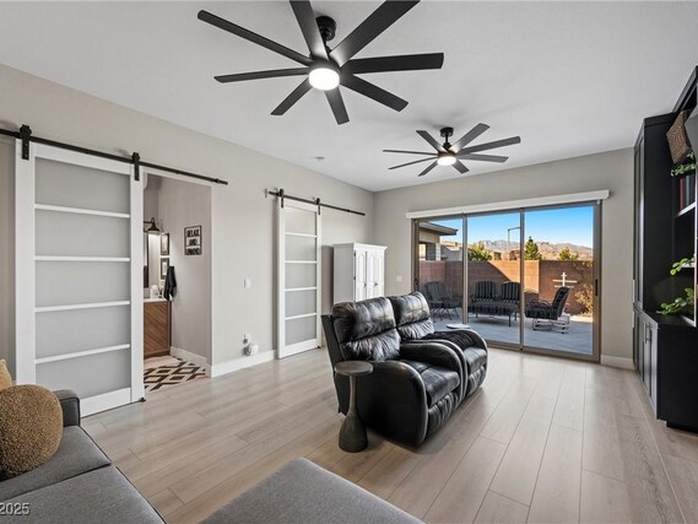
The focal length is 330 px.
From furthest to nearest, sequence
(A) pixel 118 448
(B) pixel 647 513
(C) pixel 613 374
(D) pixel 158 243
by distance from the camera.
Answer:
(D) pixel 158 243 > (C) pixel 613 374 > (A) pixel 118 448 > (B) pixel 647 513

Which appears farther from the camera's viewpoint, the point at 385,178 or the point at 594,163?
the point at 385,178

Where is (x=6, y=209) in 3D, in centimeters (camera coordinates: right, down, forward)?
(-272, -42, 262)

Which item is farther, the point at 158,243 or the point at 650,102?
the point at 158,243

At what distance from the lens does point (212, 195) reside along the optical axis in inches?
159

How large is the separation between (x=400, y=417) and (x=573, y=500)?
1084mm

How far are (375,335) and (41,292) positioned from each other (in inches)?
115

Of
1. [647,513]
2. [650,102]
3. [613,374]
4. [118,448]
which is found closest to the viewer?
[647,513]

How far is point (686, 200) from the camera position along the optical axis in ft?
10.2

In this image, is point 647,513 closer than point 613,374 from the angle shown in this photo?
Yes

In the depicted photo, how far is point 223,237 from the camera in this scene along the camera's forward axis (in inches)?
164

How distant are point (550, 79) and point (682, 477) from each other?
302 cm

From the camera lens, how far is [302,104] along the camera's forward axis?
323cm

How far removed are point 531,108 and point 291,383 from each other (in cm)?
388

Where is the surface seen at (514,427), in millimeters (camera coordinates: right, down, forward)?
(1380, 1377, 2689)

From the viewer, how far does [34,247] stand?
2748mm

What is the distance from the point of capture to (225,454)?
235cm

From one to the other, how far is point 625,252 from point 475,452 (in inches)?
146

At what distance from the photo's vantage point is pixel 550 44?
2294 millimetres

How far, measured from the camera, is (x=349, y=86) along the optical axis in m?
2.24

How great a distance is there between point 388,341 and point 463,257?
325 centimetres

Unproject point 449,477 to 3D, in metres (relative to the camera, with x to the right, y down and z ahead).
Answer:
(0.64, 1.37, 2.05)

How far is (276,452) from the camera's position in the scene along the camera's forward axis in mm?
2382
